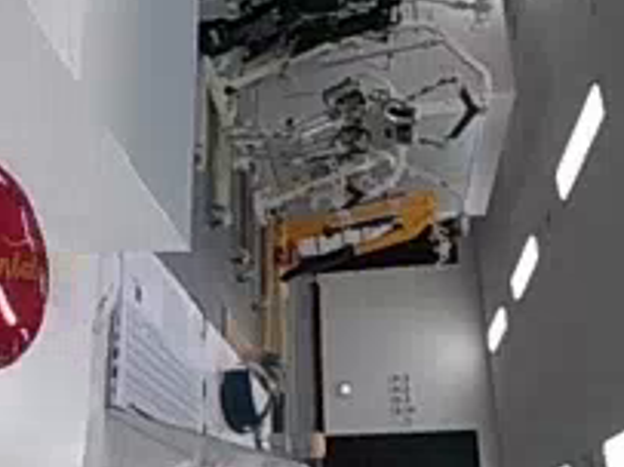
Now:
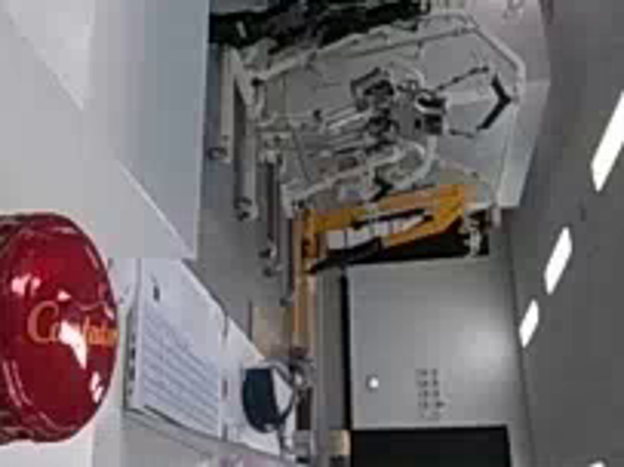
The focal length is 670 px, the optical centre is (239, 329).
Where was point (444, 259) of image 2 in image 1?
[414, 266]
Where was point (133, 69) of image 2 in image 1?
[124, 67]
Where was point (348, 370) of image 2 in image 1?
[320, 376]
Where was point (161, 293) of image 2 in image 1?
[143, 294]
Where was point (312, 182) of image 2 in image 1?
[284, 190]
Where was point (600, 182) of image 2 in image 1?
[565, 191]
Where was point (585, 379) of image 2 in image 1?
[552, 383]
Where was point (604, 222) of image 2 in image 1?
[566, 229]
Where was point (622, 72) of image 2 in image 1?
[584, 84]
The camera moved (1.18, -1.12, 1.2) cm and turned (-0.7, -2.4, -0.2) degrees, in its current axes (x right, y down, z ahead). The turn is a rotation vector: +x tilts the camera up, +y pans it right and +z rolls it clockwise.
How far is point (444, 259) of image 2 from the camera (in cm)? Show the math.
Same point in image 1: (414, 266)
Lens distortion: small
Corrected for the turn = (414, 266) rotated by (0.7, 2.4, 0.2) degrees = (445, 258)
Disparity in x = 445 - 444 = 1 px, too small to triangulate
Depth ≈ 871.3 cm
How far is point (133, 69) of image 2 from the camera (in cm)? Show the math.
Same point in image 1: (124, 67)
Lens distortion: small
Corrected for the turn = (124, 67) rotated by (0.7, 2.4, 0.2) degrees = (153, 59)
Disparity in x = 153 - 133 = 20 px
Pixels from centre = 153 - 239 = -86 px
Depth = (focal length * move right - pixels from centre * move ahead) / disparity = (670 * 1.18 - (-86) * 1.2) / 20 = (790.6 - (-103.2)) / 20 = 893.8 / 20 = 44.7 cm
